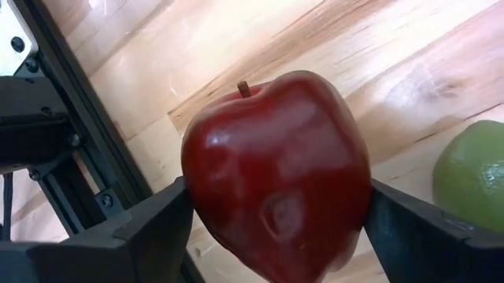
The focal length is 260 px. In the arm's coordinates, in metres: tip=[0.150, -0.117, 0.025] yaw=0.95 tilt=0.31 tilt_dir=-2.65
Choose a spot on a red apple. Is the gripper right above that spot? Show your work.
Red apple: at (275, 177)
Spot straight below the gripper: (277, 188)
Error right in the picture ≈ 0.004 m
Error up in the picture ≈ 0.015 m
Picture right, in the arm's axes = (cos(yaw), sin(yaw)) = (cos(0.95), sin(0.95)) = (0.582, 0.813)
Picture up, in the arm's axes = (-sin(yaw), cos(yaw)) = (-0.813, 0.582)
Move = error right * picture right + error up * picture up = 0.004 * (0.582, 0.813) + 0.015 * (-0.813, 0.582) = (-0.010, 0.012) m
Goal = tip + move = (0.150, -0.117) + (-0.010, 0.012) = (0.140, -0.105) m
Distance to move = sqrt((-0.010)^2 + 0.012^2) = 0.016 m
Lined up (within 0.02 m)? 0.016 < 0.02, so yes
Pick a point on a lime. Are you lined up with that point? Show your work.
Lime: at (471, 185)
Spot straight below the gripper: (277, 188)
Error right in the picture ≈ 0.071 m
Error up in the picture ≈ 0.008 m
Picture right, in the arm's axes = (cos(yaw), sin(yaw)) = (cos(0.95), sin(0.95)) = (0.582, 0.813)
Picture up, in the arm's axes = (-sin(yaw), cos(yaw)) = (-0.813, 0.582)
Move = error right * picture right + error up * picture up = 0.071 * (0.582, 0.813) + 0.008 * (-0.813, 0.582) = (0.035, 0.062) m
Goal = tip + move = (0.150, -0.117) + (0.035, 0.062) = (0.185, -0.055) m
Distance to move = sqrt(0.035^2 + 0.062^2) = 0.071 m
Lined up (within 0.02 m)? 0.071 >= 0.02, so no
